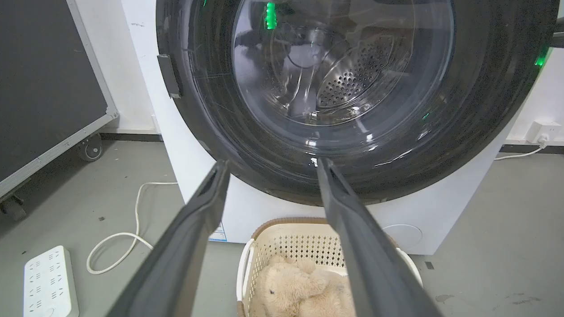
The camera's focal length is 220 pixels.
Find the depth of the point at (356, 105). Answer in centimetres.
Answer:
Estimated at 38.5 centimetres.
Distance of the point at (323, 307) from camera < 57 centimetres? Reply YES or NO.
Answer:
YES.
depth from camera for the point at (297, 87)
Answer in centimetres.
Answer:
About 37.5 centimetres.
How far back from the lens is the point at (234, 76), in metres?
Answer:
It's roughly 0.345 metres from the lens.
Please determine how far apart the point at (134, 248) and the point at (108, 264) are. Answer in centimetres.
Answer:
I get 6.8 centimetres.
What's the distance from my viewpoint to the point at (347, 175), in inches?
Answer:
Depth: 14.8 inches.
